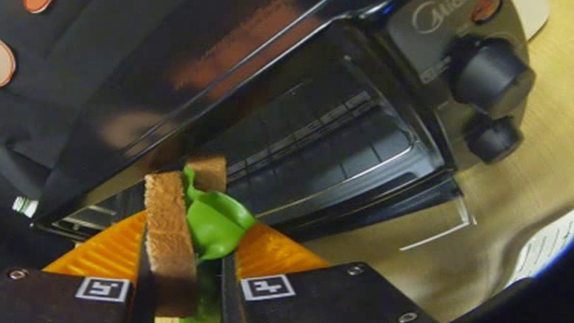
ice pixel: no ice visible
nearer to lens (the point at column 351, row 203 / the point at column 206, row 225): the point at column 206, row 225
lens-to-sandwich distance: 4 inches
